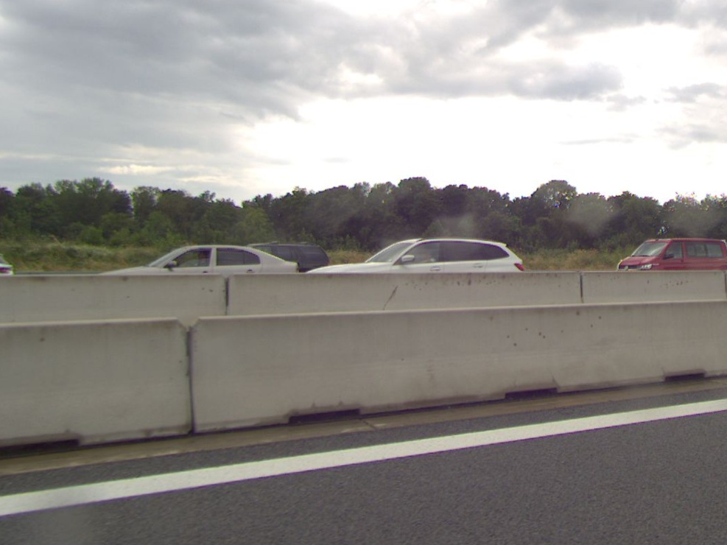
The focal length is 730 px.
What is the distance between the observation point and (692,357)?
24.9 ft

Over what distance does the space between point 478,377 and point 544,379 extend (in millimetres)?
757

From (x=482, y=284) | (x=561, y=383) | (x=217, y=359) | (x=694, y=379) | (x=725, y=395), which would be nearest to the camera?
(x=217, y=359)

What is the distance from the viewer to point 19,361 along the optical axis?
5411 millimetres

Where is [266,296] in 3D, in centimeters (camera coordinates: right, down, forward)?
(-131, 31, 1048)

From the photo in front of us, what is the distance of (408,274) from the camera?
11272mm

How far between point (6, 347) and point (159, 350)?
959 millimetres

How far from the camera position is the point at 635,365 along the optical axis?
7.26 meters

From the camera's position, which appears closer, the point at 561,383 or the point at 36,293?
the point at 561,383

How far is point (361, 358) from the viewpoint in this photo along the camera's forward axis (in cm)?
631

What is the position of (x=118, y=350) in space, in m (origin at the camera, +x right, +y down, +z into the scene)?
(-1.73, 0.53, 5.63)

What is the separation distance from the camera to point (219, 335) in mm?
5875

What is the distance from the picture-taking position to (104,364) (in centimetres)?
559

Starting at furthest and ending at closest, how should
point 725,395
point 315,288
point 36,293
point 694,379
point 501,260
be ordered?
point 501,260 → point 315,288 → point 36,293 → point 694,379 → point 725,395

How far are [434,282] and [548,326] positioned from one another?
4.50 metres

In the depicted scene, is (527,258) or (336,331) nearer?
(336,331)

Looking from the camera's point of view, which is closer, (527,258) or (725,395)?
(725,395)

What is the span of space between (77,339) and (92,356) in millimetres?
153

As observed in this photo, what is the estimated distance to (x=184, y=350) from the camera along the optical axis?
579cm

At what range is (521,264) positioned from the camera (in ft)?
47.4

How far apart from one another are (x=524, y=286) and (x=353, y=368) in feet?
21.2

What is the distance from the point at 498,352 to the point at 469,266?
7.36m

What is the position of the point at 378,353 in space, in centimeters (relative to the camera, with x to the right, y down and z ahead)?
(14, 67, 634)
